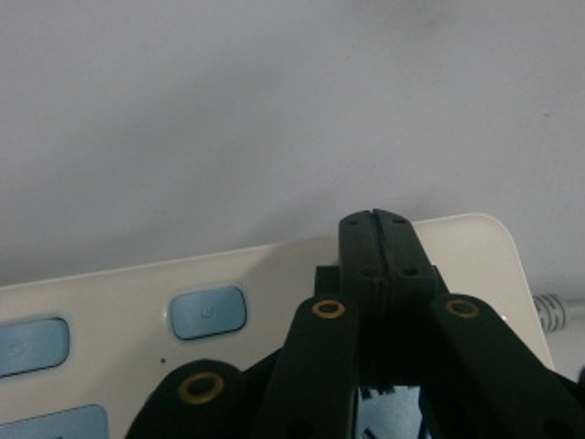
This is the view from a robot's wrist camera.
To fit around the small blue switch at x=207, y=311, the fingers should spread 1.1 cm.
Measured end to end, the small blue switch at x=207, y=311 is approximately 1.8 cm.
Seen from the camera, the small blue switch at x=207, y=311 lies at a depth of 10.1 cm.
